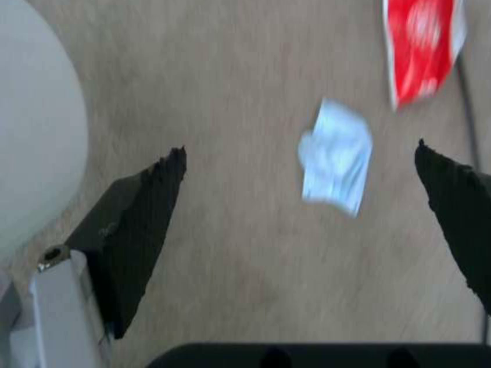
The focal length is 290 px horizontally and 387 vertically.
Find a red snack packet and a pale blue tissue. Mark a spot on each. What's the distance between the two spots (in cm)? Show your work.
Red snack packet: at (423, 25), depth ≈ 44.3 cm
Pale blue tissue: at (336, 164), depth ≈ 43.8 cm
Gap across the image ≈ 21.6 cm
Depth gap = 44.3 - 43.8 = 0.5 cm
Distance = sqrt(gap across the image^2 + depth gap^2) = sqrt(21.6^2 + 0.5^2) = 21.6 cm
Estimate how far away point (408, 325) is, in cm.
42.7
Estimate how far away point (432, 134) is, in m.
0.453
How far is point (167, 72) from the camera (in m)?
0.480
